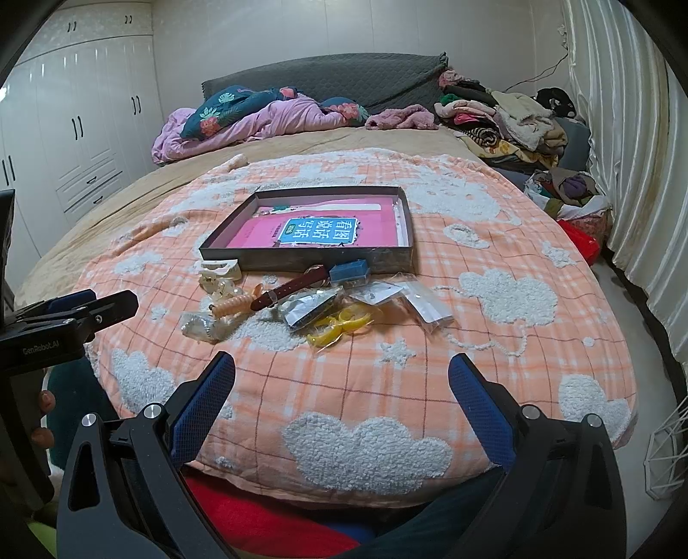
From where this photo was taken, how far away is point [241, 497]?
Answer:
20.9 centimetres
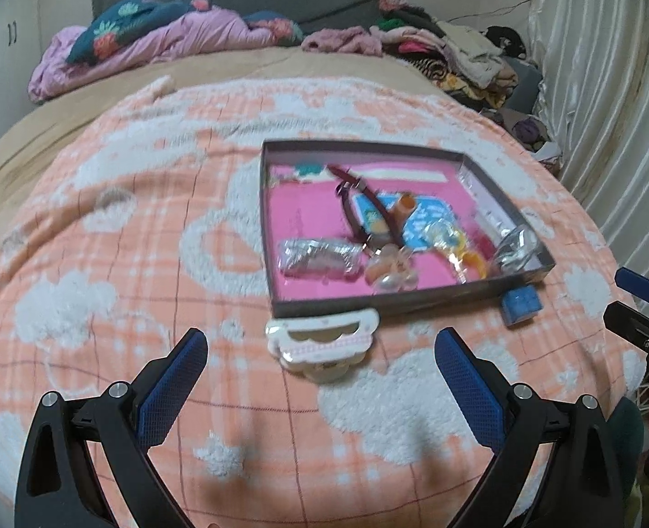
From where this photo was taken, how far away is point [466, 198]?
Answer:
35.2 centimetres
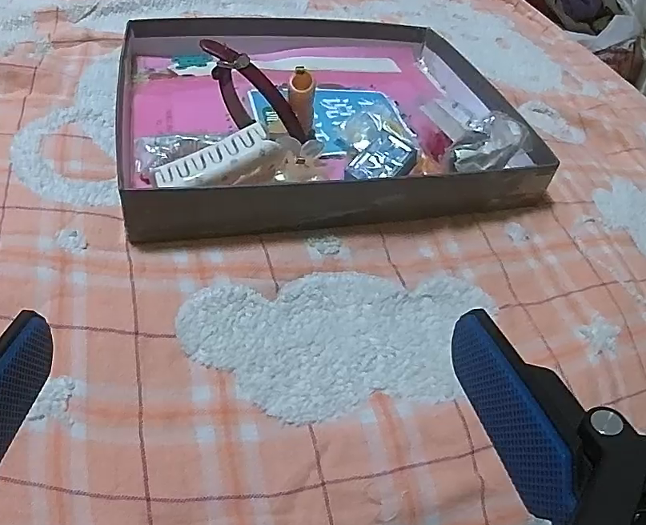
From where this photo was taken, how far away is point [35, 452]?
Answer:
18.2 centimetres
